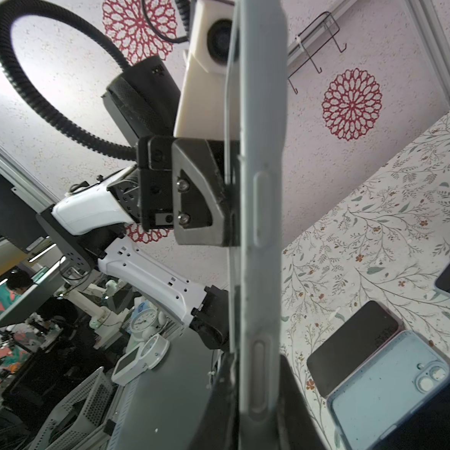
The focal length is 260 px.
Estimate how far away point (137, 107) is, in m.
0.221
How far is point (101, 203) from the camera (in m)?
0.352
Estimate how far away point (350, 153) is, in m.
0.752
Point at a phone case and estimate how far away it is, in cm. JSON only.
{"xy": [380, 395], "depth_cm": 31.4}
